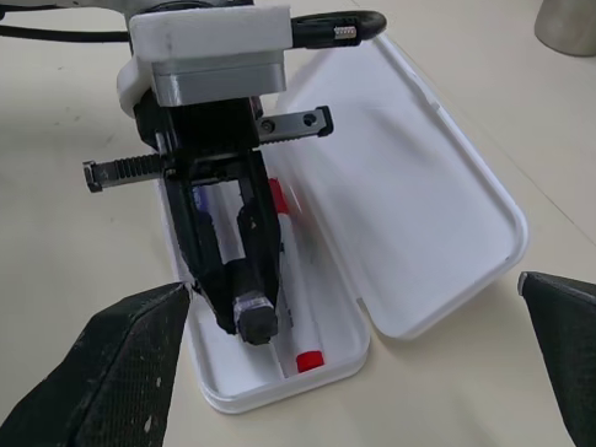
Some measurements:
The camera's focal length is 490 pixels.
Camera-to-spot at pixel (52, 235) range?
Answer:
Looks like 30.9 cm.
Camera-to-spot at pixel (307, 300) range?
Answer:
Looks like 28.2 cm.
Camera-to-spot at pixel (327, 353) range?
Answer:
Looks like 26.4 cm.
Camera-to-spot at pixel (339, 220) range?
Answer:
Looks like 29.7 cm.
Camera-to-spot at pixel (82, 355) range?
Answer:
Looks like 6.8 cm.
Camera-to-spot at pixel (563, 222) range?
Answer:
Looks like 33.1 cm.
